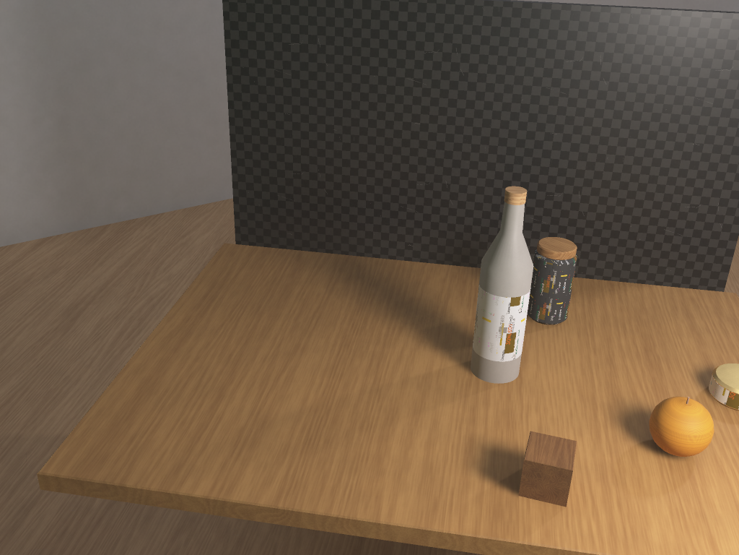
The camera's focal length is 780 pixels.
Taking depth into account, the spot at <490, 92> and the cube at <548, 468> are 81 centimeters apart.
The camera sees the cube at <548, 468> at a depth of 95 centimeters.
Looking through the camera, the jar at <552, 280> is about 132 centimeters away.
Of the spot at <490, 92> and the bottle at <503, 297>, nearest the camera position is the bottle at <503, 297>.
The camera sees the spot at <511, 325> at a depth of 116 centimeters.
